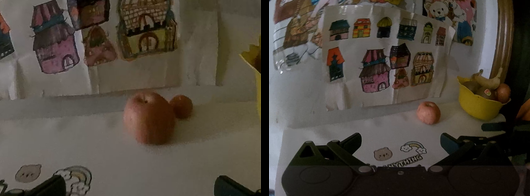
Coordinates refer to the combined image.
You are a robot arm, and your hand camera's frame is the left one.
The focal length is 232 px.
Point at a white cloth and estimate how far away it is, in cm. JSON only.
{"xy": [200, 186], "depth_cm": 22.6}
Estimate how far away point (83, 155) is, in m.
0.294
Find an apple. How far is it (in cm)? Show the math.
Position in the image: (149, 117)
Opposite edges: (149, 92), (149, 145)
Size in the image = 145 - 92 = 53 px
Real size ≈ 6.6 cm
Depth = focal length * real size / size in the image = 232 * 6.6 / 53 = 28.9 cm
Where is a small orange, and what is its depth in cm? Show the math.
Position in the image: (181, 107)
Opposite edges: (176, 95), (188, 117)
Size in the image = sqrt((188 - 176)^2 + (117 - 95)^2) = 25 px
Real size ≈ 3.6 cm
Depth = focal length * real size / size in the image = 232 * 3.6 / 25 = 33.4 cm
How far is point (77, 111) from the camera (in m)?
0.375
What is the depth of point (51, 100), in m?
0.373
